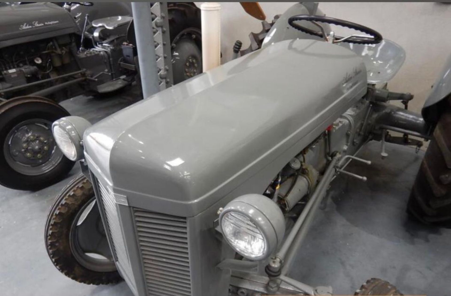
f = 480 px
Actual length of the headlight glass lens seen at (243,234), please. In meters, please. about 0.16 m
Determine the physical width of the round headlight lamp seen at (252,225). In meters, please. about 0.18 m
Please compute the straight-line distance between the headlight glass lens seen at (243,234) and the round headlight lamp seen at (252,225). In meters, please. about 0.05 m
